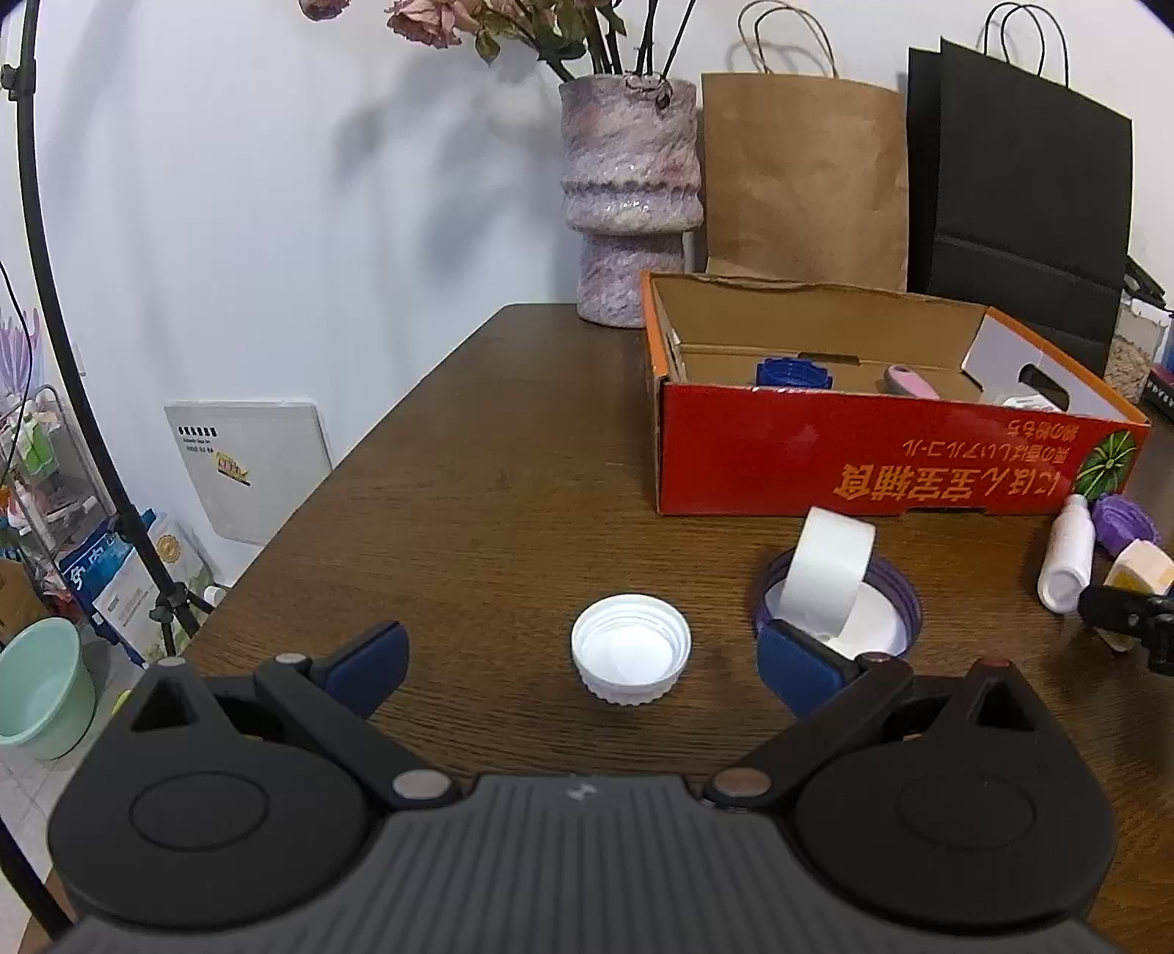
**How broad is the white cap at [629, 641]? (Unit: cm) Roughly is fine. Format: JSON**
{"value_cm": 4}

